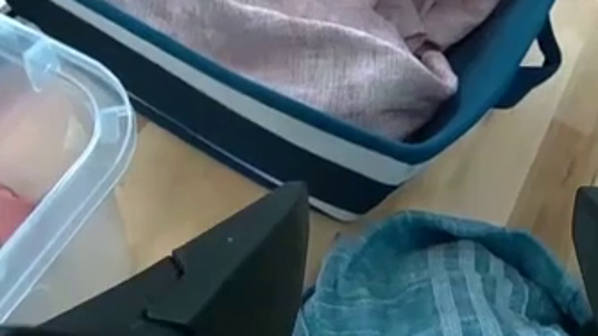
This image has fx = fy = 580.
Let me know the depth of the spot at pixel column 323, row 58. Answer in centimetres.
~27.2 cm

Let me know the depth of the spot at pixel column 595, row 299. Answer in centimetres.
~9.2 cm

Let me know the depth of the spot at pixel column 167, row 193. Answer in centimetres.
~35.7 cm

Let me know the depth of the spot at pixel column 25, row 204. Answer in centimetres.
~33.0 cm

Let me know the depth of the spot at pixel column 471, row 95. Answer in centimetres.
~26.9 cm

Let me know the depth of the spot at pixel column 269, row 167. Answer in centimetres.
~31.7 cm

